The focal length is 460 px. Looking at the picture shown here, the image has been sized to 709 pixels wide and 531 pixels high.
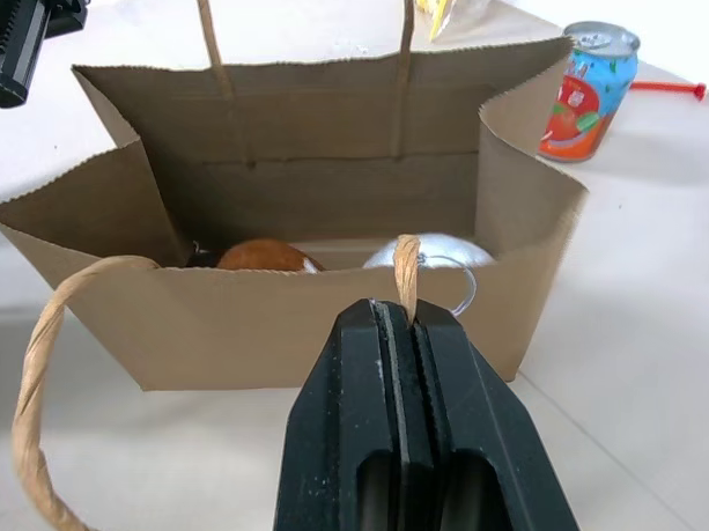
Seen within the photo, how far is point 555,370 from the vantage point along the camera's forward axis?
24.8 centimetres

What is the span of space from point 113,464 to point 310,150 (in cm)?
19.7

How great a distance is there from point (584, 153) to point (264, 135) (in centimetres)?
26.4

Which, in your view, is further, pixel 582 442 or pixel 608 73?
pixel 608 73

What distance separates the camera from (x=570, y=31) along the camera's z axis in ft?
1.06

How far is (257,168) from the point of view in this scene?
27.5cm

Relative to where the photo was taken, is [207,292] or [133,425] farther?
[133,425]

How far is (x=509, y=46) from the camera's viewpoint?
8.84 inches

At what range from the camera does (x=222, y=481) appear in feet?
0.71

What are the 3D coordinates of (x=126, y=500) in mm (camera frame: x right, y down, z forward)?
(-109, 112, 213)

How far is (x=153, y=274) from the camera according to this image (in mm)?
156

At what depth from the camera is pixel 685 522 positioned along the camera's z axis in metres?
0.20

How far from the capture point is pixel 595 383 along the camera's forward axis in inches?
9.60

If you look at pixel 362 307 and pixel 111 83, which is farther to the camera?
pixel 111 83

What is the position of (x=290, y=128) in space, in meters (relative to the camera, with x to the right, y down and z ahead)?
(-0.036, -0.077, 0.258)

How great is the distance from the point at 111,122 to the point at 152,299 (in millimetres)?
124
